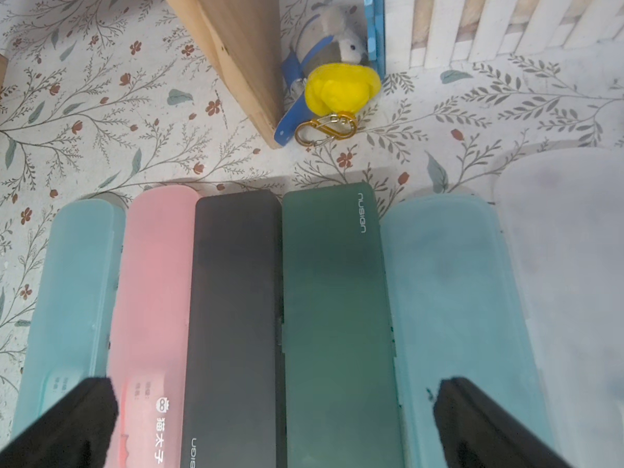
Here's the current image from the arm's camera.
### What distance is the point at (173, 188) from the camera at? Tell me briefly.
0.303 metres.

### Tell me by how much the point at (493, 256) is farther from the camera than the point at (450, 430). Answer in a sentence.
The gap is 0.151 metres.

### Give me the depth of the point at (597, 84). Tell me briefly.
About 0.261 metres.

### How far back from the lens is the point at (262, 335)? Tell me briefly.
0.247 metres or so.

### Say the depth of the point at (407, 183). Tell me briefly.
About 0.275 metres from the camera.

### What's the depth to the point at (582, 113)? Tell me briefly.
Roughly 0.259 metres from the viewpoint.

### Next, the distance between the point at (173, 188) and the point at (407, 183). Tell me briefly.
approx 0.200 metres

